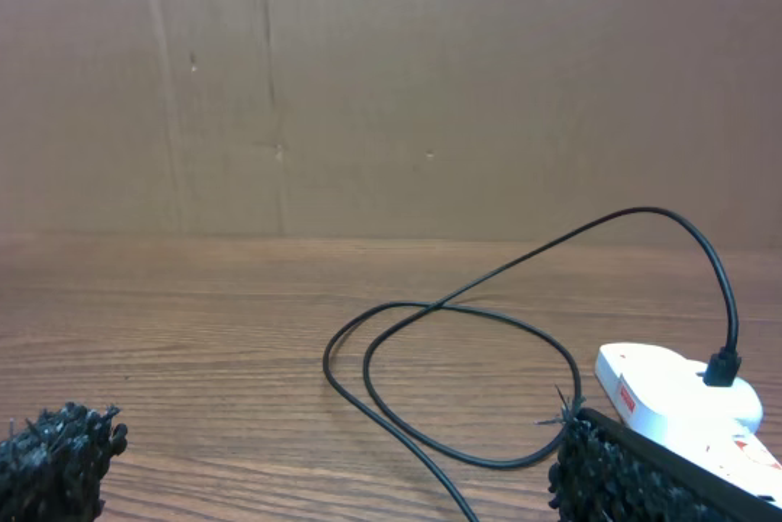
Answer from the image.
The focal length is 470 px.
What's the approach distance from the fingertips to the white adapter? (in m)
0.134m.
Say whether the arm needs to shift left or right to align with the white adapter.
Right.
